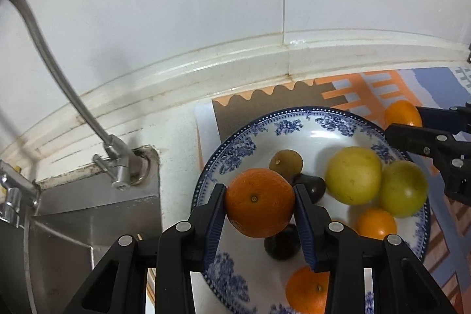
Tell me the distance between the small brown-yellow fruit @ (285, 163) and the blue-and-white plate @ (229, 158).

approx. 53 millimetres

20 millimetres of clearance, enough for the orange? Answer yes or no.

no

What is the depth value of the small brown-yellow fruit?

approx. 163 millimetres

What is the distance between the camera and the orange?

approx. 96 millimetres

